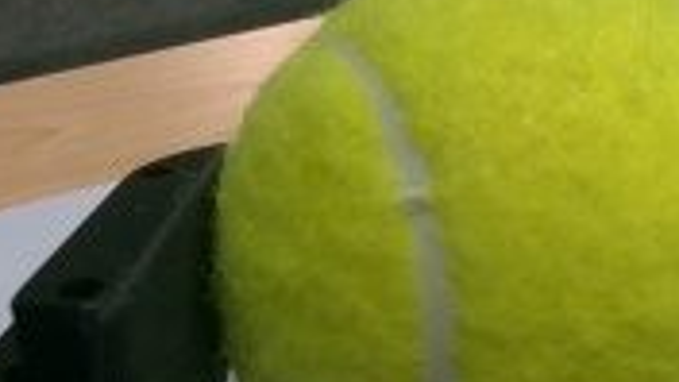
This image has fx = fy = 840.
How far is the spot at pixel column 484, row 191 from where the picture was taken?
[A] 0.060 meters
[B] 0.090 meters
A

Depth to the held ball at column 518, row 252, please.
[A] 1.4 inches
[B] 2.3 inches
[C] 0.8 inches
B

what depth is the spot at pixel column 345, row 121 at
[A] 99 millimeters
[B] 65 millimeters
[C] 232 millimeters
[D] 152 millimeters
B

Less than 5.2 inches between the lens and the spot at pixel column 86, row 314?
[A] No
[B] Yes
B

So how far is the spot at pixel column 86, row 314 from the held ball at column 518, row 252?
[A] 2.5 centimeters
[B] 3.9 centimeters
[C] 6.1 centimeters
B

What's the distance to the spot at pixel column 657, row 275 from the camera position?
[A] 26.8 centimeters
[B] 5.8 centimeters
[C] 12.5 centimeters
B

